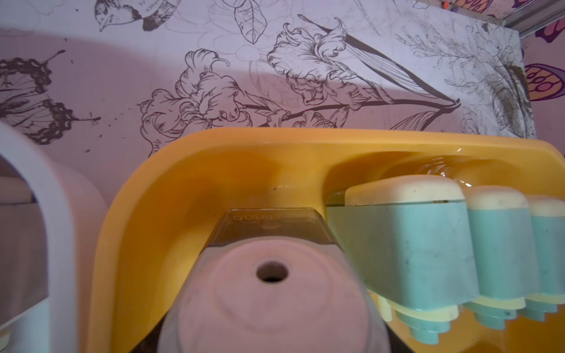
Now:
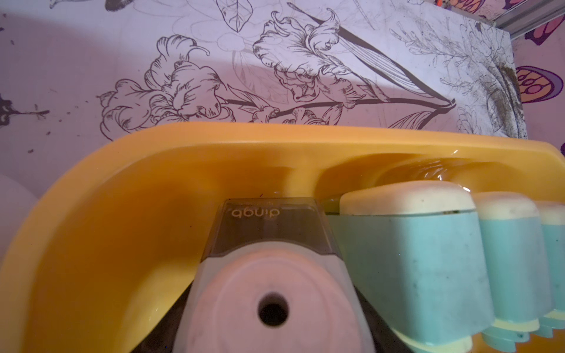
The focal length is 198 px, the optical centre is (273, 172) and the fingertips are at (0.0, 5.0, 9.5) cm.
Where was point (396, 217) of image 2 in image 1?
[391, 205]
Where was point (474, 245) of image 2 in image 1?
[462, 230]
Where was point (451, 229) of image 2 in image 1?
[440, 215]
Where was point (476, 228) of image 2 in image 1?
[464, 216]
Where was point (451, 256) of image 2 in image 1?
[439, 238]
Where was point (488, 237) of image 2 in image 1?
[476, 225]
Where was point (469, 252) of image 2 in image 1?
[456, 236]
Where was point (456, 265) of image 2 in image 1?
[444, 246]
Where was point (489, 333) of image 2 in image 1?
[479, 311]
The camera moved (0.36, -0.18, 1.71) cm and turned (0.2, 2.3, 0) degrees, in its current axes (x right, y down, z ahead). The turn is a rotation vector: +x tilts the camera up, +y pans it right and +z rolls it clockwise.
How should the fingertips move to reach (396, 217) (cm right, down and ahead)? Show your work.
In image 1: (391, 205)
Lens distortion: small
Corrected for the turn = (391, 205) rotated by (-0.2, -2.3, 0) degrees = (381, 205)
Shift in x = 381 - 396 = -15 px
Pixels from centre = 381 - 273 = 108 px
Depth = (focal length * move right - pixels from centre * move ahead) / shift = (198 * 0.36 - 108 * 1.71) / (-15) = (71.28 - 184.68) / (-15) = -113.4 / (-15) = 7.6 cm
Right of the camera = (x - centre x) * depth / focal length = (396 - 273) * 7.6 / 198 = 4.7 cm
Down from the camera = (y - centre y) * depth / focal length = (217 - 172) * 7.6 / 198 = 1.7 cm
From the fingertips = (right, down, depth) - fingertips = (4.7, 1.7, 7.6) - (0.0, 5.0, 9.5) = (4.7, -3.3, -1.9) cm
Would the fingertips close on that exact spot? no
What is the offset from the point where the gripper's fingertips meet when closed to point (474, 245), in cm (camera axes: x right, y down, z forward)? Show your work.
In image 1: (462, 230)
Lens distortion: small
Corrected for the turn = (462, 230) rotated by (-0.2, -2.3, 0) degrees = (448, 229)
Shift in x = 448 - 474 = -26 px
Pixels from centre = 448 - 273 = 175 px
Depth = (focal length * move right - pixels from centre * move ahead) / shift = (198 * 0.36 - 175 * 1.71) / (-26) = (71.28 - 299.25) / (-26) = -227.97 / (-26) = 8.8 cm
Right of the camera ≈ 9.0 cm
Down from the camera ≈ 3.0 cm
From the fingertips = (right, down, depth) - fingertips = (9.0, 3.0, 8.8) - (0.0, 5.0, 9.5) = (9.0, -2.0, -0.7) cm
Would the fingertips close on that exact spot? no
